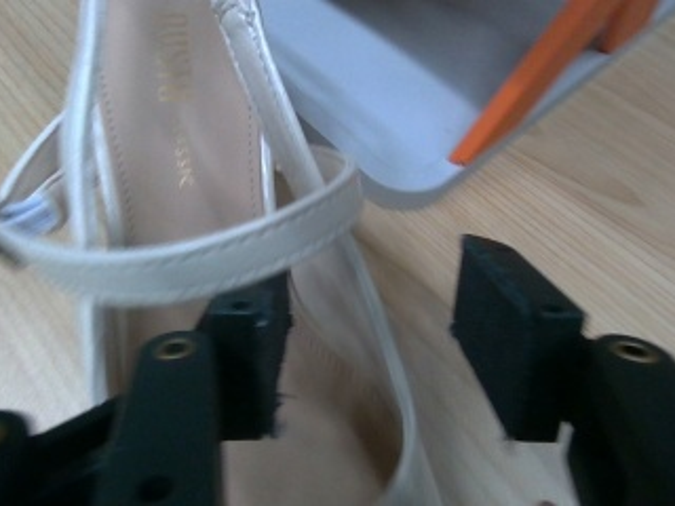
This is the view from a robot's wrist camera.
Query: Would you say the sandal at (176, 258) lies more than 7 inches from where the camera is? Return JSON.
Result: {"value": false}
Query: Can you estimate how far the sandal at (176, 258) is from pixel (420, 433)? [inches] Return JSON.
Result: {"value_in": 4}
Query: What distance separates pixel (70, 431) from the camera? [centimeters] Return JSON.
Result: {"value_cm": 6}
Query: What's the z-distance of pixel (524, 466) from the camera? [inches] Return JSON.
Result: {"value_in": 5}
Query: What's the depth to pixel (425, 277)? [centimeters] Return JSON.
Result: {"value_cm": 17}
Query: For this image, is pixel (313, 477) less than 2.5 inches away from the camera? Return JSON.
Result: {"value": false}
